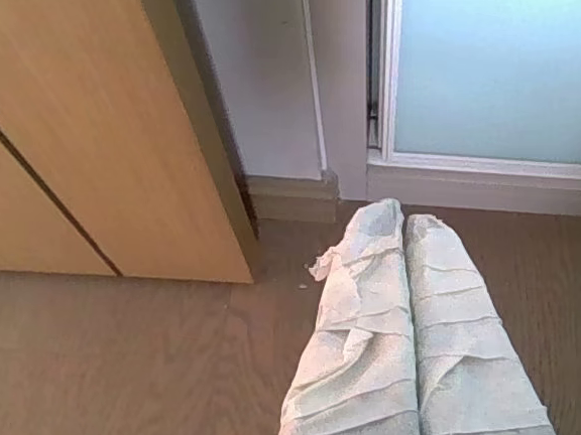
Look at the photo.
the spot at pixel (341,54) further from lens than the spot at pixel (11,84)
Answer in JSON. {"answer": true}
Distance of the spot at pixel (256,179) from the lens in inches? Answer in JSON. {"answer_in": 28.9}
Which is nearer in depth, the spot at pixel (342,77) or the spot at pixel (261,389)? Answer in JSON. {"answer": "spot at pixel (342,77)"}
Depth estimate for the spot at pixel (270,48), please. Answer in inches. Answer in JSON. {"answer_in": 22.0}
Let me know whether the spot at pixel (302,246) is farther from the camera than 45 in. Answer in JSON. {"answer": false}
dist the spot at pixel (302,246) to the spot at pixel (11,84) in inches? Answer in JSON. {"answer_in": 15.3}
